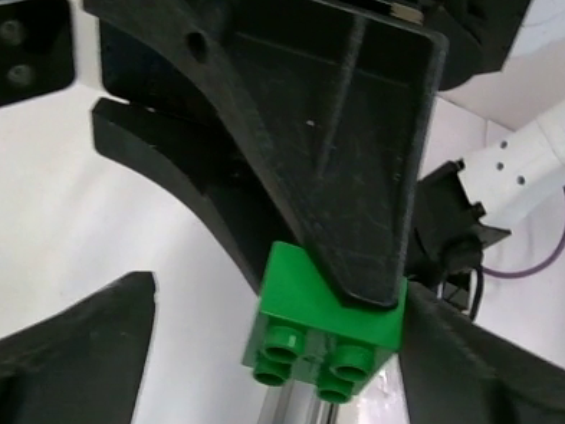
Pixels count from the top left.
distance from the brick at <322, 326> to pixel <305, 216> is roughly 25mm
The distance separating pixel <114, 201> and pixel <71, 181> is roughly 44mm.
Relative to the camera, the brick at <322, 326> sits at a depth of 119mm.
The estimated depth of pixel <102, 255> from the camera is 510mm.
